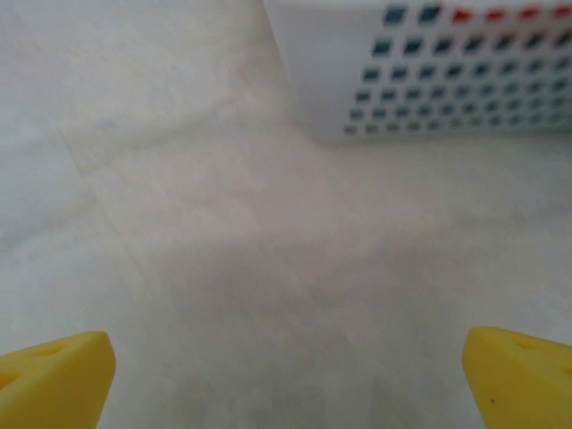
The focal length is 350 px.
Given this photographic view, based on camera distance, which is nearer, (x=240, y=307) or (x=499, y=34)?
(x=499, y=34)

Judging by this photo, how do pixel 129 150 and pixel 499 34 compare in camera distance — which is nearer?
pixel 499 34

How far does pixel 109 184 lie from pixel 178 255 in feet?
0.190

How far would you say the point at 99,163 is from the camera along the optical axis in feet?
0.618

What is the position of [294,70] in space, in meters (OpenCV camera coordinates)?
(0.005, -0.057, 0.138)

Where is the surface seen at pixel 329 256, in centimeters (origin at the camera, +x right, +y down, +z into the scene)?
(2.2, 1.9, 16.0)

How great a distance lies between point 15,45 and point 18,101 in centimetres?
6.0

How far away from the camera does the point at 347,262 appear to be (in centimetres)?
15.8

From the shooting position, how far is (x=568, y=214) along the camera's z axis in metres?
0.169

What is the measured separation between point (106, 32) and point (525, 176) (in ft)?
0.924

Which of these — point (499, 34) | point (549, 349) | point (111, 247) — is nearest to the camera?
point (549, 349)

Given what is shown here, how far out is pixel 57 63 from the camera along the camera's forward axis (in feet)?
0.756

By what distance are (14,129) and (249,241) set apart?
158mm

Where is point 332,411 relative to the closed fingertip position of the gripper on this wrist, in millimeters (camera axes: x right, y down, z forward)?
(17, 38, 36)

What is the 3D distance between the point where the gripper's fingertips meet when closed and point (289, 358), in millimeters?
50

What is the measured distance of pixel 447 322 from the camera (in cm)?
14.5

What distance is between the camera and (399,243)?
0.163 meters

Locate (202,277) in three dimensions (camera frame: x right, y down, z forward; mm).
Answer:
(-35, 27, 156)

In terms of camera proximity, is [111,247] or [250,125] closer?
[111,247]

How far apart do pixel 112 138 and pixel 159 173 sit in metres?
0.040

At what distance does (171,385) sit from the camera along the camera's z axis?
0.134m

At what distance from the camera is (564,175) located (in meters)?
0.180

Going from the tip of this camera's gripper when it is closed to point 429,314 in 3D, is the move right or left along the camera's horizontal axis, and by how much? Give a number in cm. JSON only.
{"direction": "right", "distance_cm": 6.0}

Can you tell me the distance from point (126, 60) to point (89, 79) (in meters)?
0.027

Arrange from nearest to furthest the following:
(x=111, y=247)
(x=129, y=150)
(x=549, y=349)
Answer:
(x=549, y=349) < (x=111, y=247) < (x=129, y=150)

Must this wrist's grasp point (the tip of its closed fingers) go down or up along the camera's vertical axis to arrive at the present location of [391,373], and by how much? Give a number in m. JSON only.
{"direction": "down", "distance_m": 0.026}

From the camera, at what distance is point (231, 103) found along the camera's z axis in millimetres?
210
